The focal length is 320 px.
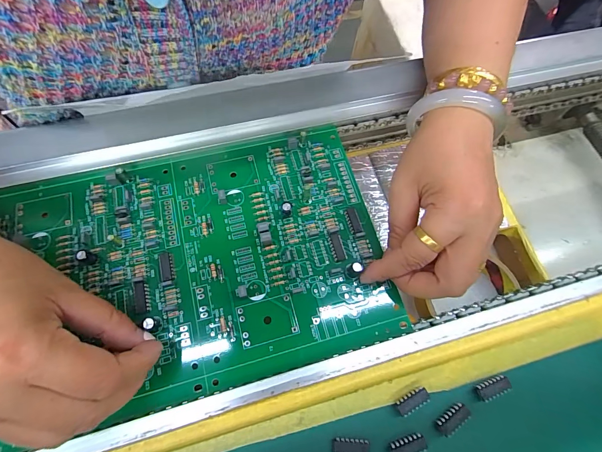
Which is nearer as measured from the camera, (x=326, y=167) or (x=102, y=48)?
(x=102, y=48)

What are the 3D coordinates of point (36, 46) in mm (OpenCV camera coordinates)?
(-137, -93, 165)

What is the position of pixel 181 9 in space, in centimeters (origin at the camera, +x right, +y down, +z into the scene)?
(-6.4, -11.6, 17.0)

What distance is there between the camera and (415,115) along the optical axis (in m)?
0.228

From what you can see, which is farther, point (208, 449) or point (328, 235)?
point (328, 235)

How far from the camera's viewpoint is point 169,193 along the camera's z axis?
0.763ft

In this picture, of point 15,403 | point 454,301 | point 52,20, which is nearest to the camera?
point 15,403

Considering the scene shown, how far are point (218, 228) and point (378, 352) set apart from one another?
133mm

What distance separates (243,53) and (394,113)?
134 millimetres

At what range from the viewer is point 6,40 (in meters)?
0.161

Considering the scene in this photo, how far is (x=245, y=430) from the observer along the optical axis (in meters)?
0.169

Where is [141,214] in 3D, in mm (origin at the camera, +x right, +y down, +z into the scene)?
(-113, -8, 225)

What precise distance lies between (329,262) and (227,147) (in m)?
0.121

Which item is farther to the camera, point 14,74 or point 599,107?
point 599,107

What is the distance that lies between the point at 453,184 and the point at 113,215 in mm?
222

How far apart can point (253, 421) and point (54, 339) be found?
0.342 feet

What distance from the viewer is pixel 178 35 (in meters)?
0.182

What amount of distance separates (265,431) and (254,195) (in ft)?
0.487

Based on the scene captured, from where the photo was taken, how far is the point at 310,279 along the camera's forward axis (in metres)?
0.214

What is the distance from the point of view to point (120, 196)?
229 millimetres

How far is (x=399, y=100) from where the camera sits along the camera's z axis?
0.882 ft

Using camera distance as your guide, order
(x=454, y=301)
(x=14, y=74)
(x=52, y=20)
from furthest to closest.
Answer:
(x=454, y=301), (x=14, y=74), (x=52, y=20)

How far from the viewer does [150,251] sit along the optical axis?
0.216 meters
